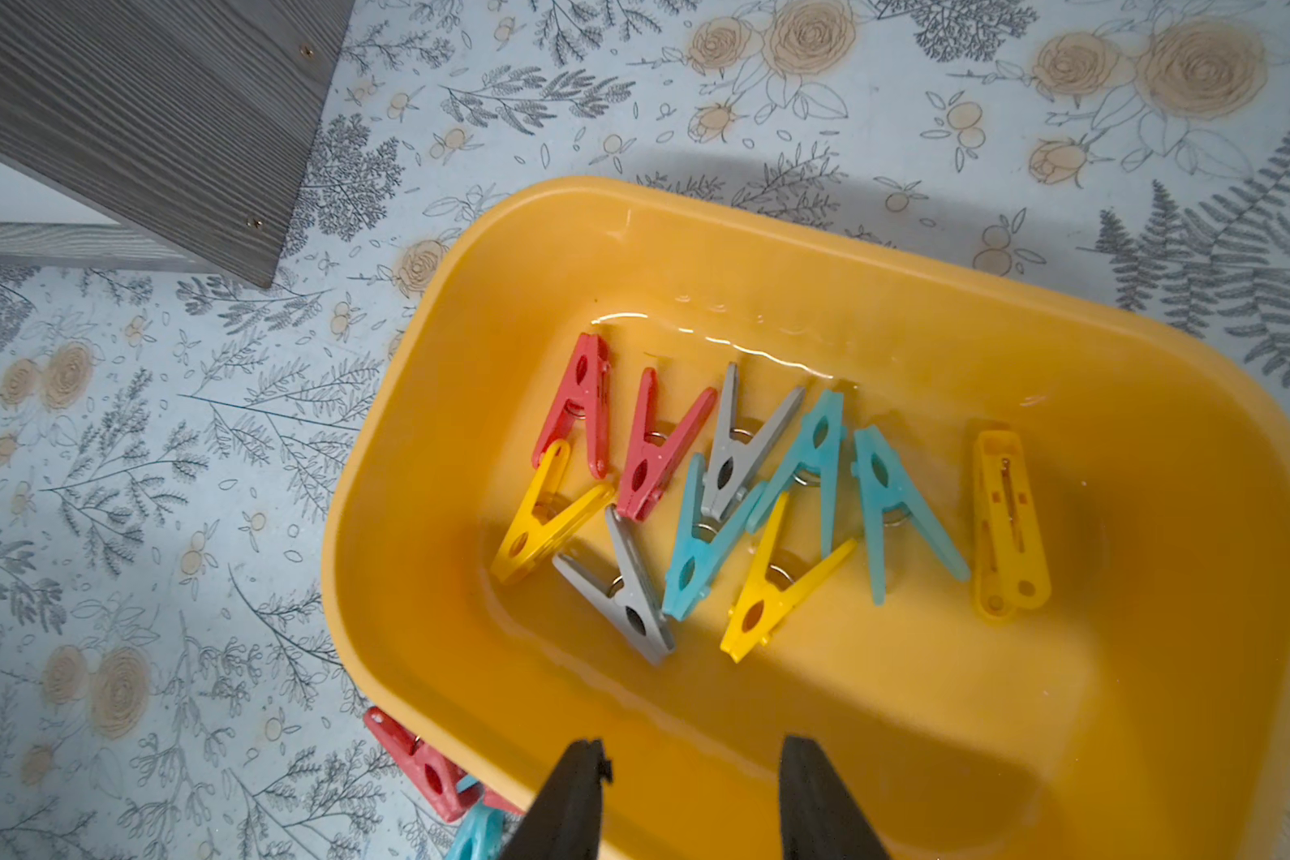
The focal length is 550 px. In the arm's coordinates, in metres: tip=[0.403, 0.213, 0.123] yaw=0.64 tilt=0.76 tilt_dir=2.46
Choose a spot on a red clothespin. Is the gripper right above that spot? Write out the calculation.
Red clothespin: at (586, 379)
Where the gripper would land: (760, 693)
Error right in the image ~ -0.065 m
Error up in the image ~ 0.111 m
Image right, in the arm's axes = (cos(yaw), sin(yaw)) = (cos(0.64), sin(0.64)) = (0.802, 0.597)
Image up, in the arm's axes = (-sin(yaw), cos(yaw)) = (-0.597, 0.802)
Move = error right * image right + error up * image up = -0.065 * (0.802, 0.597) + 0.111 * (-0.597, 0.802) = (-0.118, 0.050) m
Target = tip + move = (0.403, 0.213) + (-0.118, 0.050) = (0.285, 0.263) m
Distance to move = sqrt((-0.118)**2 + 0.050**2) = 0.128 m
Lined up (within 0.02 m)? 0.128 >= 0.02, so no
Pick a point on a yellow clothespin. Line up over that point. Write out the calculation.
Yellow clothespin: at (532, 537)
Where the gripper would land: (760, 693)
Error right in the image ~ -0.086 m
Error up in the image ~ 0.052 m
Image right, in the arm's axes = (cos(yaw), sin(yaw)) = (cos(0.64), sin(0.64)) = (0.802, 0.597)
Image up, in the arm's axes = (-sin(yaw), cos(yaw)) = (-0.597, 0.802)
Move = error right * image right + error up * image up = -0.086 * (0.802, 0.597) + 0.052 * (-0.597, 0.802) = (-0.100, -0.010) m
Target = tip + move = (0.403, 0.213) + (-0.100, -0.010) = (0.303, 0.203) m
Distance to move = sqrt((-0.100)**2 + (-0.010)**2) = 0.100 m
Lined up before the move (within 0.02 m)? 0.100 >= 0.02, so no
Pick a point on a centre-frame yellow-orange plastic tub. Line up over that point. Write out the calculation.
Centre-frame yellow-orange plastic tub: at (1063, 754)
Where the gripper would land: (760, 693)
Error right in the image ~ 0.093 m
Error up in the image ~ -0.013 m
Image right, in the arm's axes = (cos(yaw), sin(yaw)) = (cos(0.64), sin(0.64)) = (0.802, 0.597)
Image up, in the arm's axes = (-sin(yaw), cos(yaw)) = (-0.597, 0.802)
Move = error right * image right + error up * image up = 0.093 * (0.802, 0.597) + (-0.013) * (-0.597, 0.802) = (0.082, 0.045) m
Target = tip + move = (0.403, 0.213) + (0.082, 0.045) = (0.485, 0.258) m
Distance to move = sqrt(0.082**2 + 0.045**2) = 0.094 m
Lined up before the move (within 0.02 m)? 0.094 >= 0.02, so no
